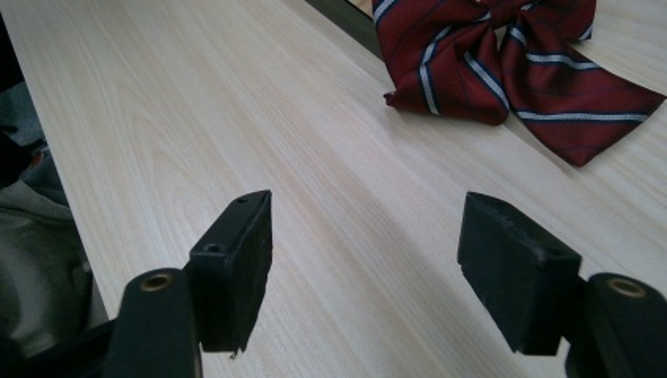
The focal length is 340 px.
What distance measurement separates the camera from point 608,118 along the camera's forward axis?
0.17m

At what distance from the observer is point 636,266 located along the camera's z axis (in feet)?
0.52

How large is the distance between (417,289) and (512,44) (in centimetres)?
14.0

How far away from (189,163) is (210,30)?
0.396 ft

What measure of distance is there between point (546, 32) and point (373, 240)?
147mm

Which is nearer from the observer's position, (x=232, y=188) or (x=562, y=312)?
(x=562, y=312)

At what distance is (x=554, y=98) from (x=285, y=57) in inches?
6.87

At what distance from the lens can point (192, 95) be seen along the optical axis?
0.25 m

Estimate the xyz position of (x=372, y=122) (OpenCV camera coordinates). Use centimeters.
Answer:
(2.4, -4.2, 21.4)

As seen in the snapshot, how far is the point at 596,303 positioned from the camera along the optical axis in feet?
0.20

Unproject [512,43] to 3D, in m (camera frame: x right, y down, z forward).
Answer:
(0.097, -0.078, 0.183)

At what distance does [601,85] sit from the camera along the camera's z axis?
0.610 ft

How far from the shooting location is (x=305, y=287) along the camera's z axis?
7.24 inches

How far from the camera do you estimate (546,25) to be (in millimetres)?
184

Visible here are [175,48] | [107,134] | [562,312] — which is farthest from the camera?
[175,48]

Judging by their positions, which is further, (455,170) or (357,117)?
(357,117)

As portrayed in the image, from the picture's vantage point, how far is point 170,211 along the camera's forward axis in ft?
0.72
